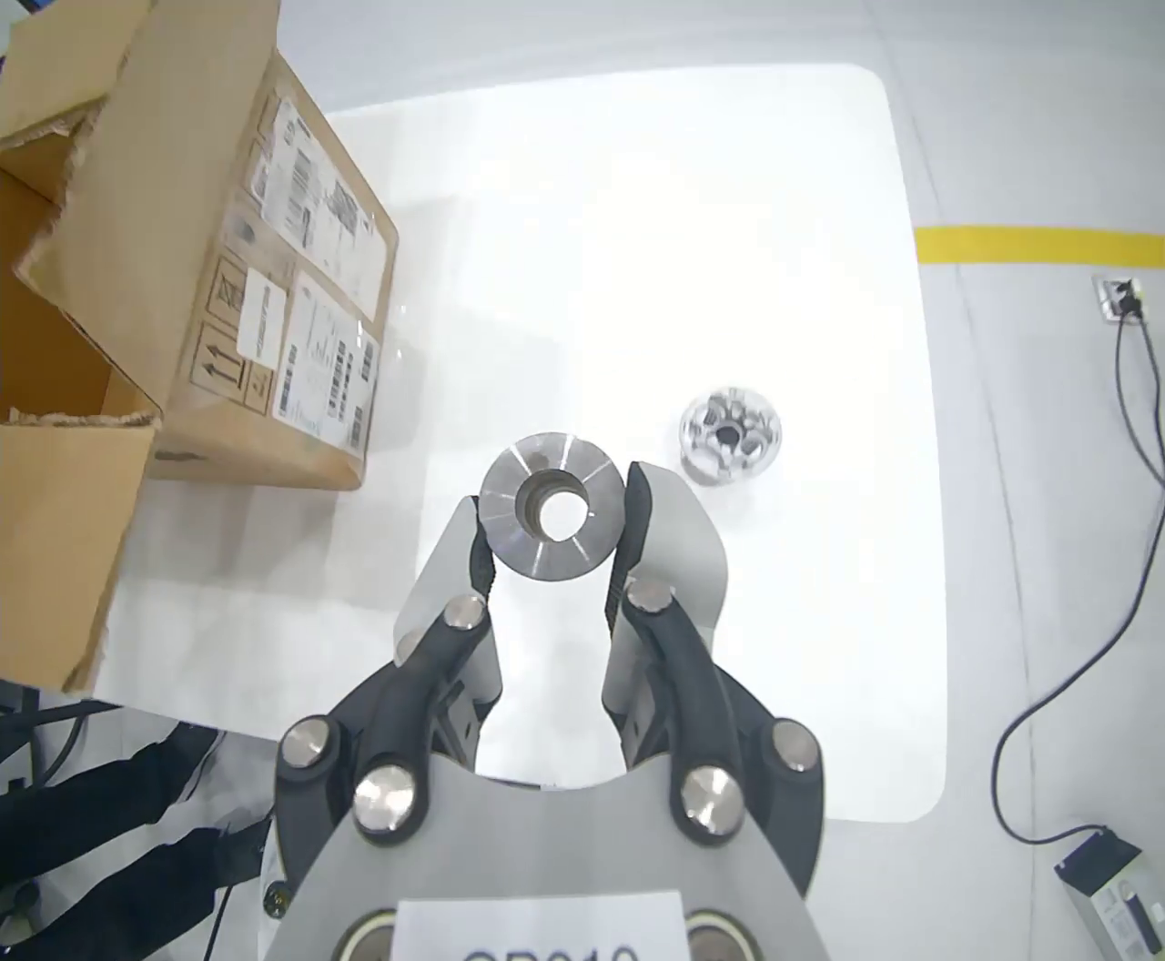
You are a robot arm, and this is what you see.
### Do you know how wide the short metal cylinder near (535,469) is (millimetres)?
It measures about 36 mm.

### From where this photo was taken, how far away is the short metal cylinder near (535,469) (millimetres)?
Depth: 110 mm.

